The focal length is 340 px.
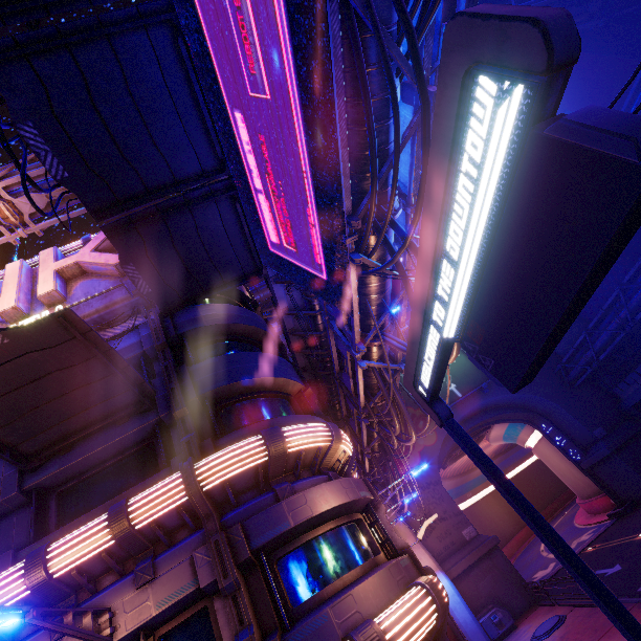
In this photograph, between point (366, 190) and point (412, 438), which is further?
point (412, 438)

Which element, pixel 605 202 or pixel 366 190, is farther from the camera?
pixel 366 190

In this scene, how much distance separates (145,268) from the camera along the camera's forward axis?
36.6ft

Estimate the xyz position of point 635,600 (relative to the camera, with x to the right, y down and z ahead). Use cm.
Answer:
(1268, 1129, 1388)

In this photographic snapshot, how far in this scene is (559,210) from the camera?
90.1 inches

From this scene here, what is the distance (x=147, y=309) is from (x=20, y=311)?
173 inches

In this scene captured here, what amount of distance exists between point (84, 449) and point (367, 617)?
29.2 feet

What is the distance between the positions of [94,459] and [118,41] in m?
11.1

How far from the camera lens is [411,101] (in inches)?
273

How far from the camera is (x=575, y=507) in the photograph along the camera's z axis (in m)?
50.0

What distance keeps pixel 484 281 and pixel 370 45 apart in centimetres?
510

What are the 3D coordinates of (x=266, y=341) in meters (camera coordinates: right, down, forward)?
(-2.45, 0.96, 15.14)

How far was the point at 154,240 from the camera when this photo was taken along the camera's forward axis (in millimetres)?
10762

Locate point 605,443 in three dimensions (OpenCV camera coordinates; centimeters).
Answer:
(2328, 1003, 2790)

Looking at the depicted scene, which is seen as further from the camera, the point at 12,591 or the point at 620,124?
the point at 12,591

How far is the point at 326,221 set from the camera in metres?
8.16

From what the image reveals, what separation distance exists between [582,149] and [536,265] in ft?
2.88

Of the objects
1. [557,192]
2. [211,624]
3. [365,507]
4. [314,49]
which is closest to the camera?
[557,192]

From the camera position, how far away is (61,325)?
7.89 m

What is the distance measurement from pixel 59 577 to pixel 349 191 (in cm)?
1079

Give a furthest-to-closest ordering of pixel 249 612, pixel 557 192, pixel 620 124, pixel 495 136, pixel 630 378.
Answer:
pixel 630 378 → pixel 249 612 → pixel 495 136 → pixel 557 192 → pixel 620 124

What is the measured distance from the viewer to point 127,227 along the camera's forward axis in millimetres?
9940

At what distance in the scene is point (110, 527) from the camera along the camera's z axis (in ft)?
25.3
